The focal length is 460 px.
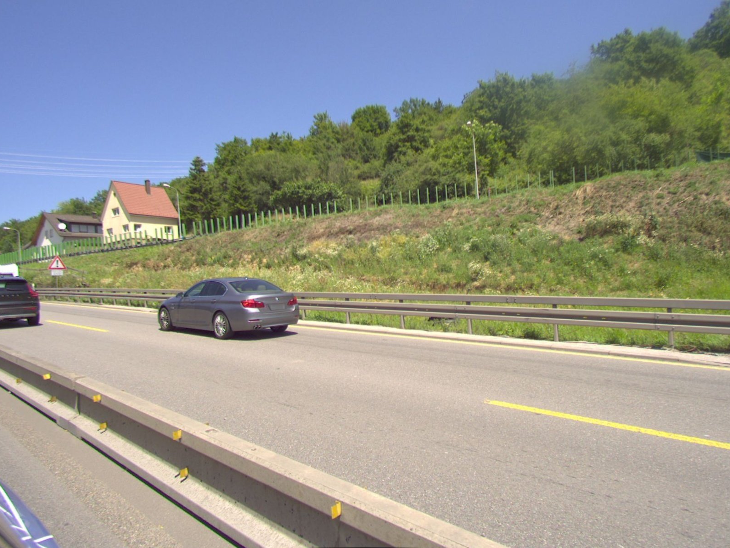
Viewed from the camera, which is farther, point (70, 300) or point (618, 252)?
point (70, 300)

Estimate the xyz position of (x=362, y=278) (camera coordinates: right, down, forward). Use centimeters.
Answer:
(-12, 23, 2333)

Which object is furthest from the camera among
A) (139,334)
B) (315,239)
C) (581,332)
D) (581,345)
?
(315,239)

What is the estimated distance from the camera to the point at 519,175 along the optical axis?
122ft

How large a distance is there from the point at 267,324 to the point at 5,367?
4411mm

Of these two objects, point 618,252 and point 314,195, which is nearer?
point 618,252

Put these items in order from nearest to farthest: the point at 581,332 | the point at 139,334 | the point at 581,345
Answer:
the point at 581,345
the point at 581,332
the point at 139,334

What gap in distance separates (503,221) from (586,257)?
5.72 m

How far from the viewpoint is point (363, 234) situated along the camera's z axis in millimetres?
27646

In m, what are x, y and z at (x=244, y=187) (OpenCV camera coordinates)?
(-17.10, -11.98, 64.47)

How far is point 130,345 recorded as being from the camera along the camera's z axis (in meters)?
10.4

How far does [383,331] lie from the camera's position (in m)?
11.3

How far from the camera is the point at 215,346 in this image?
9.83 m

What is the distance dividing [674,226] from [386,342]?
47.9 ft

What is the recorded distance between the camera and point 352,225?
29.2 m

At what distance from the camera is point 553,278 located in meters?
17.8

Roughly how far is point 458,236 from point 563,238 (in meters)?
4.85

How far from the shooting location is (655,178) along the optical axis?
21102mm

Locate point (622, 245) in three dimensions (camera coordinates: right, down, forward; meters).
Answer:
(10.23, -1.10, 18.03)

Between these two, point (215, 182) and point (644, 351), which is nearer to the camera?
point (644, 351)

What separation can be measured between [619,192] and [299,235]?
1900cm

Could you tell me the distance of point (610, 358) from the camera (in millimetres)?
7456

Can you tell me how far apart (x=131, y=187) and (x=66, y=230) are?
54.5 feet
